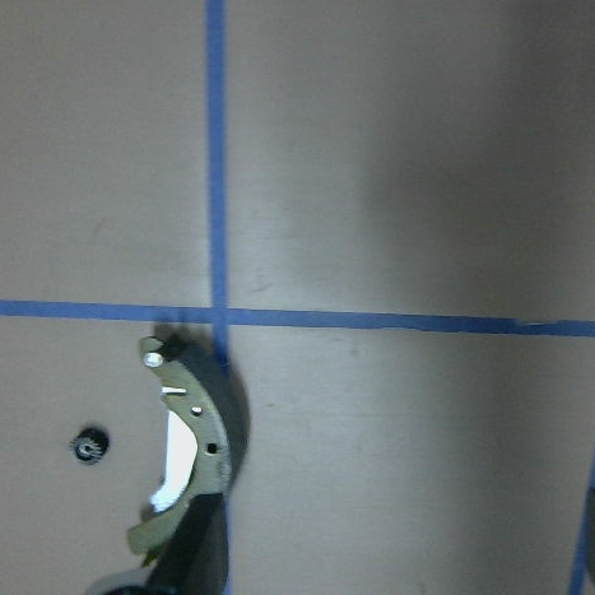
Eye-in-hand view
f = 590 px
How far to go forward till I'm level with the small black toothed bearing gear? Roughly is fine.

8 inches

Is the small black toothed bearing gear further left than the gripper is?

yep

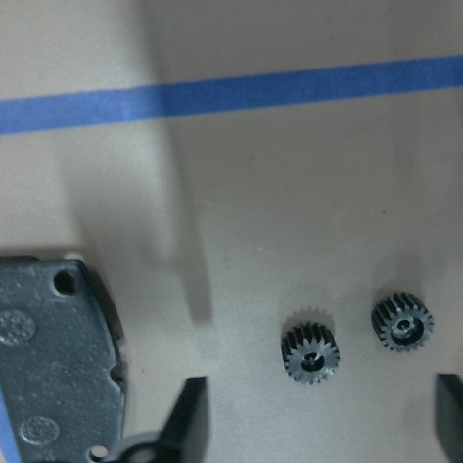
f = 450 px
Is the small black toothed bearing gear located at column 402, row 321 further left than the gripper is?

nope

